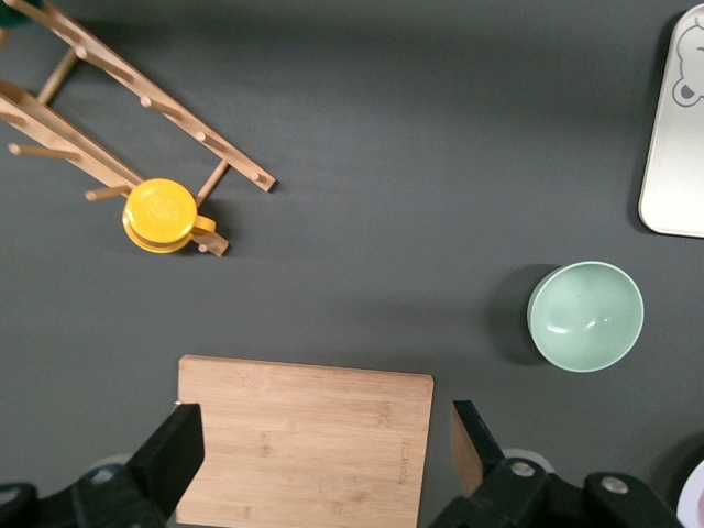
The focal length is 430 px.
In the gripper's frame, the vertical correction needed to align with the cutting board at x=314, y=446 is 0.207 meters down.
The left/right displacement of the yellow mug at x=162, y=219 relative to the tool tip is 0.186 meters to the left.
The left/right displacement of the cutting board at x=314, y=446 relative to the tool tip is 0.045 meters to the left.
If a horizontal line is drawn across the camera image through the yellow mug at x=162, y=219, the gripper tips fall below it.
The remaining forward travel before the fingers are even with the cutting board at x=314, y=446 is 0.382 meters.
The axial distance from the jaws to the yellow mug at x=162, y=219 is 0.275 meters.
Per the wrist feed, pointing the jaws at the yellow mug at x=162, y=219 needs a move up.
